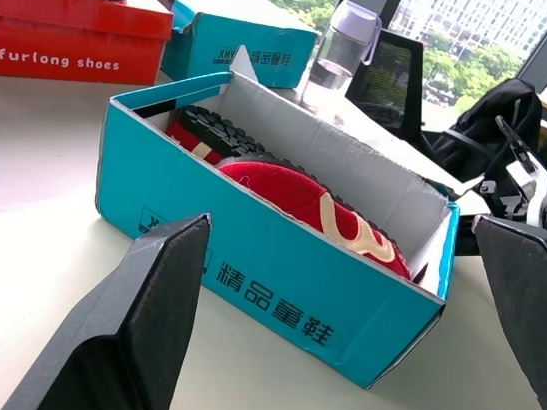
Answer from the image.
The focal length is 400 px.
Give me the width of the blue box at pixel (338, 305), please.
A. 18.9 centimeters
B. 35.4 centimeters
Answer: A
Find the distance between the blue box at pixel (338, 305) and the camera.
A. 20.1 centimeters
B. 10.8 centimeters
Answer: A
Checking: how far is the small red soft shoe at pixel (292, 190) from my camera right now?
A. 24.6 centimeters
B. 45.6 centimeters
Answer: A
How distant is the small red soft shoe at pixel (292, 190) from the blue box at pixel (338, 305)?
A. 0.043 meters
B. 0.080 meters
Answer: B
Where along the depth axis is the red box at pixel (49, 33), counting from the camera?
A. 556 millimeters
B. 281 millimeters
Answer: B
